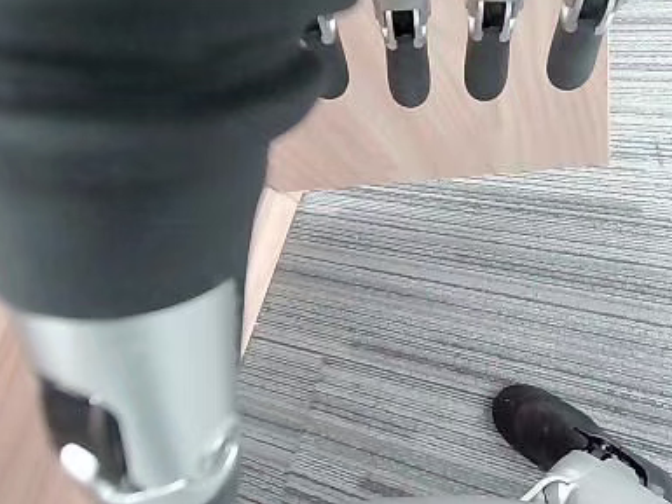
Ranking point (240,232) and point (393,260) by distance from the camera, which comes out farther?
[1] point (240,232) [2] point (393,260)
[2] point (393,260)
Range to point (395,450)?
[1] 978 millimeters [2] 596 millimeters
[2] 596 millimeters
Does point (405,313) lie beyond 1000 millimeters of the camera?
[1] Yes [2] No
[2] No
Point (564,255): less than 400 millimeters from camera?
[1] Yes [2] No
[2] No
